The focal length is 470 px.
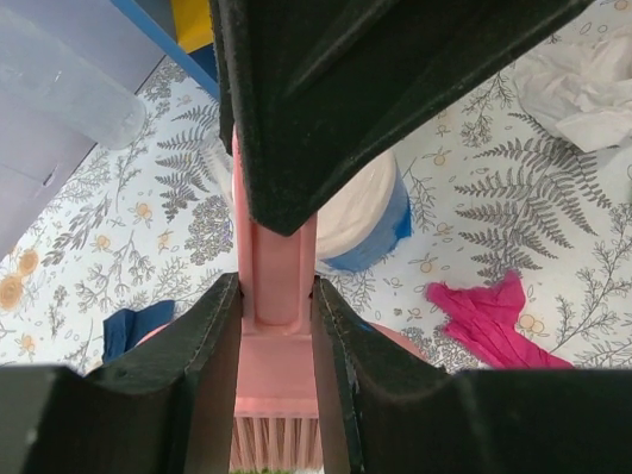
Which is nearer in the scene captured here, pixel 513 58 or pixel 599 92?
pixel 513 58

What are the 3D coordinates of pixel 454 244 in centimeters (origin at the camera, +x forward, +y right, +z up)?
(37.1, 10.7, -0.6)

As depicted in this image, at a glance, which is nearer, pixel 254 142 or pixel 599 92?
pixel 254 142

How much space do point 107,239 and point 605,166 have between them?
1.472 ft

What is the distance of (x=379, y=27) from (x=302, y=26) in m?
0.014

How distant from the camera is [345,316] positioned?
10.8 cm

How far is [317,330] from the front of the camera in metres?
0.116

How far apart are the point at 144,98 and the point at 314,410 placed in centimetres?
42.6

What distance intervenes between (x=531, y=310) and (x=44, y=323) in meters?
0.465

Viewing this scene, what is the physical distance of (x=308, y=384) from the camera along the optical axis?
0.596 feet

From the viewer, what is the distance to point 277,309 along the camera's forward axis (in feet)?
0.476

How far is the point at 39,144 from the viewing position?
1.581 ft

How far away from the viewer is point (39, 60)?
1.220 feet

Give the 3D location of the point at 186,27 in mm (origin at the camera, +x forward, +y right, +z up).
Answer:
(314, -90, 145)

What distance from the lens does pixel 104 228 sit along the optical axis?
1.570 ft

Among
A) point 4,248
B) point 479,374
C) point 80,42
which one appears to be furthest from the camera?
point 4,248

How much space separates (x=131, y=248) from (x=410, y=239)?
0.903 ft

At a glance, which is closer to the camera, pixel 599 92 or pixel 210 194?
pixel 599 92

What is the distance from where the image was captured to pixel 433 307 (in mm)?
366

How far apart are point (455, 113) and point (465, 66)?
1.065 feet

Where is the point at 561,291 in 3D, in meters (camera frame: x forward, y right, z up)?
(0.343, 0.173, -0.038)

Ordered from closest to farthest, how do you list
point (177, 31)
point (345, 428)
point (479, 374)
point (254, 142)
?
1. point (479, 374)
2. point (345, 428)
3. point (254, 142)
4. point (177, 31)

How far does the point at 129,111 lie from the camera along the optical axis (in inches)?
18.55
